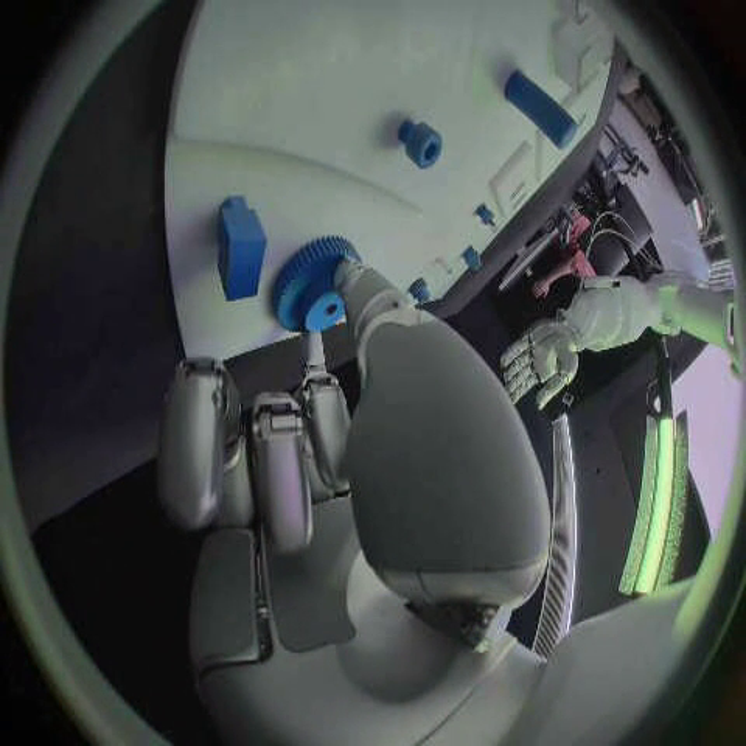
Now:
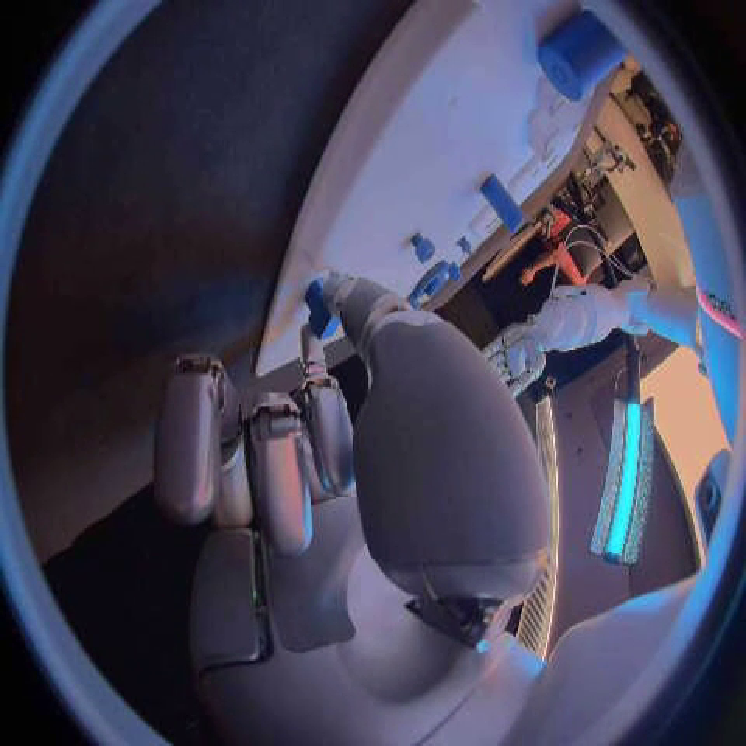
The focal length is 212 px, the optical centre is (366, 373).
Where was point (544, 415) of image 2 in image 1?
[561, 434]
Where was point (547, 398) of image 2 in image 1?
[564, 415]
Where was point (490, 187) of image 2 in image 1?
[521, 91]
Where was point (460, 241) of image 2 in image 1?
[480, 209]
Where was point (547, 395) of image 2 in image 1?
[565, 412]
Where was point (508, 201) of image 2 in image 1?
[548, 105]
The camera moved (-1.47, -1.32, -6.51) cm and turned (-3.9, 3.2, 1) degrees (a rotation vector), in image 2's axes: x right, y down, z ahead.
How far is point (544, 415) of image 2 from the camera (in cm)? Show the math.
Match in image 1: (561, 434)
Lens distortion: too large to triangulate
Depth by eye: about 201.0 cm
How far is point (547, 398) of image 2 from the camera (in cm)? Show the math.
Match in image 1: (564, 415)
Lens distortion: too large to triangulate
Depth by eye: about 217.0 cm
